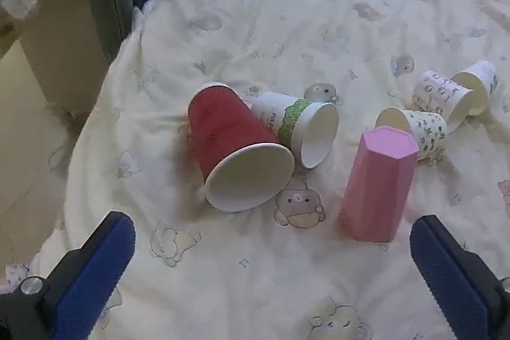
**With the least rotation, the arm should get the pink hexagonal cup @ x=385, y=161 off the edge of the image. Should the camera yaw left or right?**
left

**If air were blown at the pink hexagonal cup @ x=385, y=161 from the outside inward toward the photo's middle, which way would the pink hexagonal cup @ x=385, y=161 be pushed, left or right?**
left

